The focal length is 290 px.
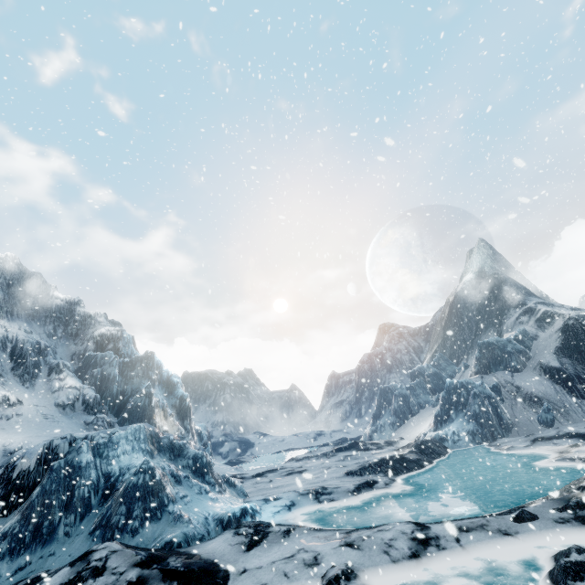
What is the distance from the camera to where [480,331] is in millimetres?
49344

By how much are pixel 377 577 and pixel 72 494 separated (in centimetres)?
1344

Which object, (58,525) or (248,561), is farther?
(58,525)

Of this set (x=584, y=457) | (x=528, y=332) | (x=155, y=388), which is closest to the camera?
(x=584, y=457)

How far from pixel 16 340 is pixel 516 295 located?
66.0 meters

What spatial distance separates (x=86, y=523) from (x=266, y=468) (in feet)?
66.6

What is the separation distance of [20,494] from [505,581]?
723 inches

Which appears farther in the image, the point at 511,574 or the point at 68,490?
the point at 68,490

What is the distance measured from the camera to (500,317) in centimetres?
4706

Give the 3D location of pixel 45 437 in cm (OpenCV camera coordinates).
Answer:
(-1659, 972, 1962)

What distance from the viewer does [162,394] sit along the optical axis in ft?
112

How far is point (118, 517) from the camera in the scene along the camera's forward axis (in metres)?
12.2

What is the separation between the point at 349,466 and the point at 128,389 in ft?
78.1

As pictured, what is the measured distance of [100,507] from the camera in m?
13.1

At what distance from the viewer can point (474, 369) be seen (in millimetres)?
36531

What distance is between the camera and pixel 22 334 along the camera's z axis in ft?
102

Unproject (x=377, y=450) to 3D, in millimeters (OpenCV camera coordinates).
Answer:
(8410, 15683, 29094)

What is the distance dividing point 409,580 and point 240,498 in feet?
42.7

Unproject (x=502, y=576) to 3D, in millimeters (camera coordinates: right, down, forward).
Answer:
(5065, 6853, 7062)

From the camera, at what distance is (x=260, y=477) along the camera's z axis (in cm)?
2447

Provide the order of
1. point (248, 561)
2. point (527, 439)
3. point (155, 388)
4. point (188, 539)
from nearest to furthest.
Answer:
1. point (248, 561)
2. point (188, 539)
3. point (527, 439)
4. point (155, 388)

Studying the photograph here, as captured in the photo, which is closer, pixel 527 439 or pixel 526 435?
pixel 527 439

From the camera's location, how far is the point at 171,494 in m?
14.1
